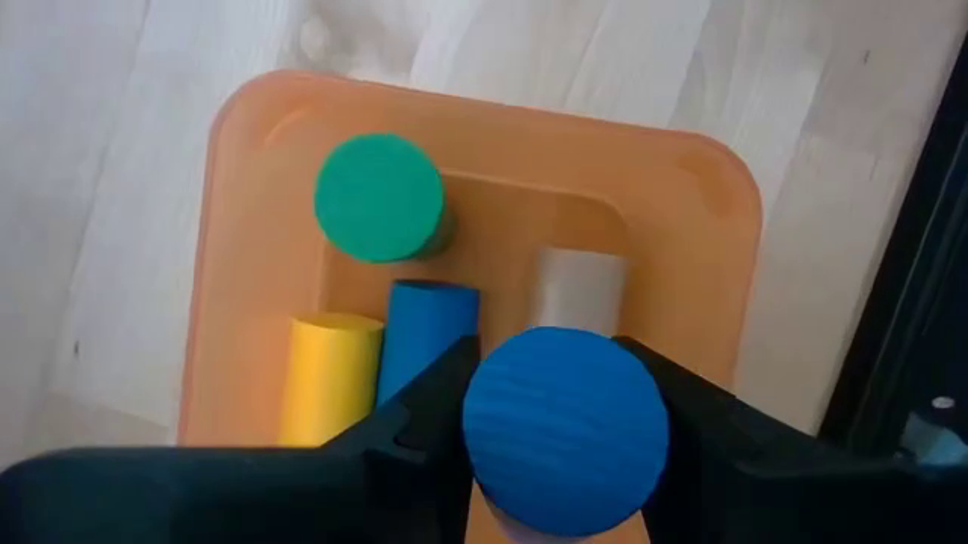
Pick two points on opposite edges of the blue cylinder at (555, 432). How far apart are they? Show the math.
Physical size ≈ 2.9 cm
Edge pixels: (465, 432), (669, 432)
Apparent size = 669 − 465 = 204 px
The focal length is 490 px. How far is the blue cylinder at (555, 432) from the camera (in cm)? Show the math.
Distance = focal length × physical size / apparent size = 490 × 2.9 / 204 = 7.0 cm
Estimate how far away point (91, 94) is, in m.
0.167
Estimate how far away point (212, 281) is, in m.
0.174
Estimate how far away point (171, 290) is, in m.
0.173
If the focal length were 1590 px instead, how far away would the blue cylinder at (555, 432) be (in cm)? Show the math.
Distance = focal length × physical size / apparent size = 1590 × 2.9 / 204 = 22.6 cm
